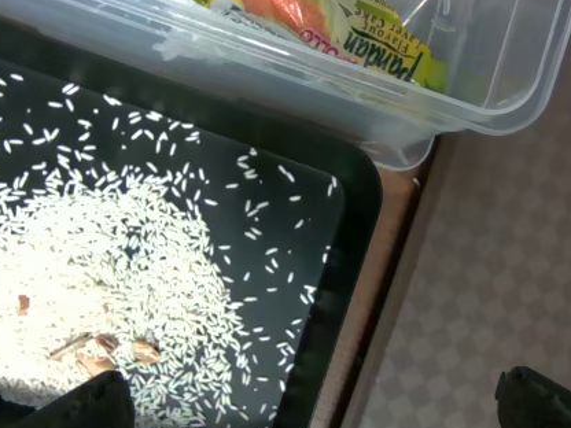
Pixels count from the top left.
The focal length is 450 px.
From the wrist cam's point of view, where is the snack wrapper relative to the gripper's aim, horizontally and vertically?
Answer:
right by 0.015 m and up by 0.071 m
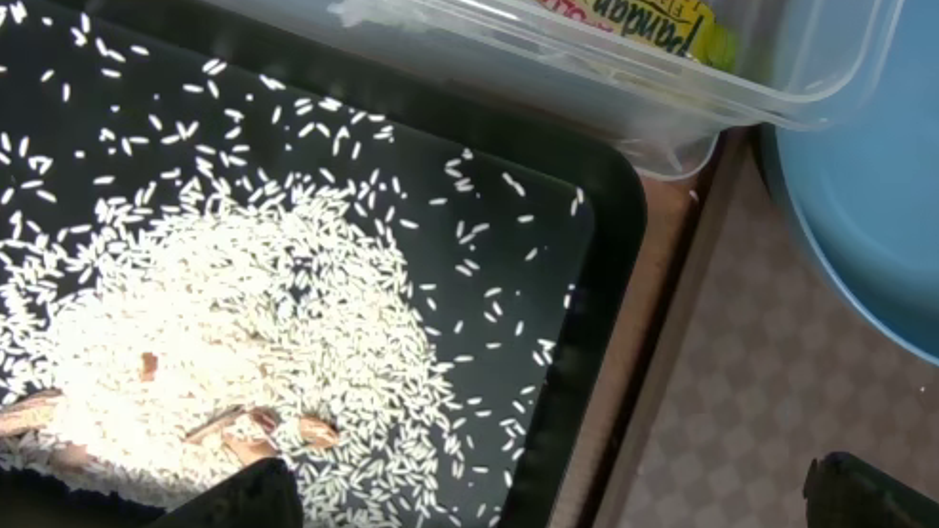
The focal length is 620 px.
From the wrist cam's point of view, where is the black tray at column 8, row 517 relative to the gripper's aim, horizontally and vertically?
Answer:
left by 0.191 m and down by 0.102 m
